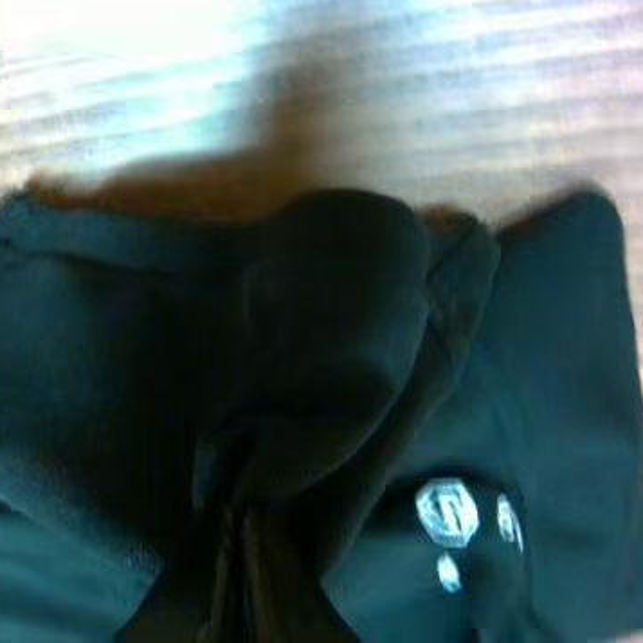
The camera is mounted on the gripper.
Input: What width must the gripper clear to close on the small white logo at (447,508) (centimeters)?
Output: Approximately 2.1 centimeters
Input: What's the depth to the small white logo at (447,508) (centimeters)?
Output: Approximately 20.8 centimeters
